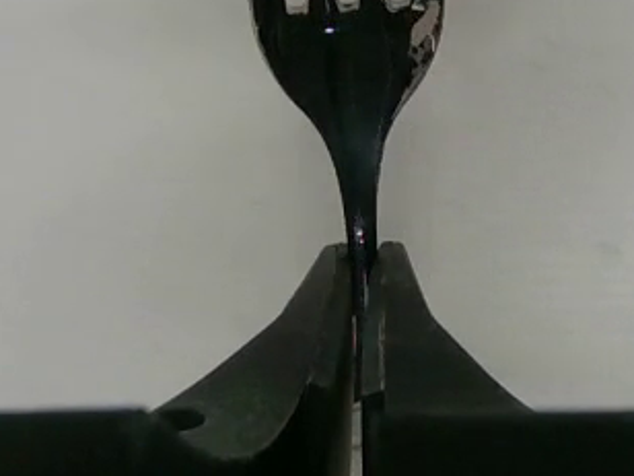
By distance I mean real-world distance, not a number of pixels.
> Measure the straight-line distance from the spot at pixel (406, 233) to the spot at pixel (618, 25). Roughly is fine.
approximately 8 centimetres
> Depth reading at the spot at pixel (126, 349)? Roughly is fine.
approximately 29 centimetres
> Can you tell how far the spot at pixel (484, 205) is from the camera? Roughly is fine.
approximately 23 centimetres
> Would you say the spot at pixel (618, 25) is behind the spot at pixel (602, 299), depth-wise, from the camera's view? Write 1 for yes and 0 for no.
0
